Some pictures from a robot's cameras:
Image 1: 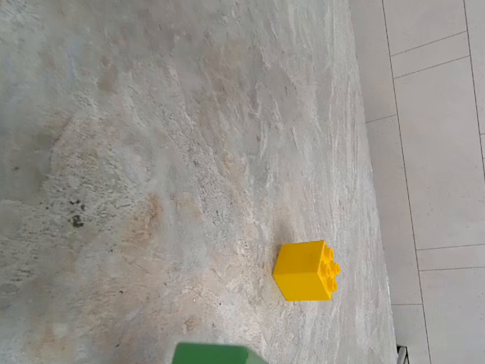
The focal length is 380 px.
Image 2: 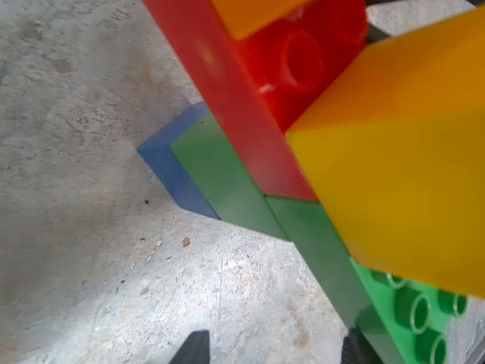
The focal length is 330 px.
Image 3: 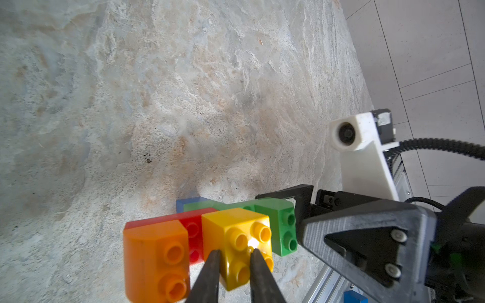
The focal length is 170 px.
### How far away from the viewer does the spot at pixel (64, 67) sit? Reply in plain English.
From the viewpoint of this photo, the spot at pixel (64, 67) is 16.2 centimetres away.

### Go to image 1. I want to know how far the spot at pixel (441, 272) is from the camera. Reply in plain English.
Relative to the camera, the spot at pixel (441, 272) sits at a depth of 65.8 centimetres.

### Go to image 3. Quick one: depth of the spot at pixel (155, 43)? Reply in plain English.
The estimated depth of the spot at pixel (155, 43) from the camera is 20.5 centimetres.

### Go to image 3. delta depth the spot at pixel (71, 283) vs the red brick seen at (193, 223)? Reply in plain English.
The depth offset of the spot at pixel (71, 283) relative to the red brick seen at (193, 223) is 4.5 centimetres.

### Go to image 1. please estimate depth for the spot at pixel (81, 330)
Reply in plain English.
The distance from the camera to the spot at pixel (81, 330) is 14.1 centimetres.

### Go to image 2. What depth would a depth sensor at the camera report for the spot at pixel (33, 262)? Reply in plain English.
The scene depth at the spot at pixel (33, 262) is 12.1 centimetres.

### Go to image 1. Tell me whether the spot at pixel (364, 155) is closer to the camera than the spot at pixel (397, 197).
Yes.

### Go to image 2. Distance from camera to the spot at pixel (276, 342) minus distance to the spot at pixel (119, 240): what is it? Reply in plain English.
The depth of the spot at pixel (276, 342) minus the depth of the spot at pixel (119, 240) comes out to 4.4 centimetres.

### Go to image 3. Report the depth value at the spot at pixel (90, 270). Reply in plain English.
Seen from the camera, the spot at pixel (90, 270) lies at a depth of 15.9 centimetres.

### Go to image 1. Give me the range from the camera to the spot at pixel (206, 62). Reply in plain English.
The z-distance from the camera to the spot at pixel (206, 62) is 24.4 centimetres.

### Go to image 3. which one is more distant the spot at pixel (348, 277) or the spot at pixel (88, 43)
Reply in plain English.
Of the two, the spot at pixel (348, 277) and the spot at pixel (88, 43), the farther is the spot at pixel (88, 43).

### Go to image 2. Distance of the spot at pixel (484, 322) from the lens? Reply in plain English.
The distance from the camera to the spot at pixel (484, 322) comes out to 32.9 centimetres.

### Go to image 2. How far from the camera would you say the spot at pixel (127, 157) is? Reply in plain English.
In camera coordinates, the spot at pixel (127, 157) has a depth of 13.4 centimetres.

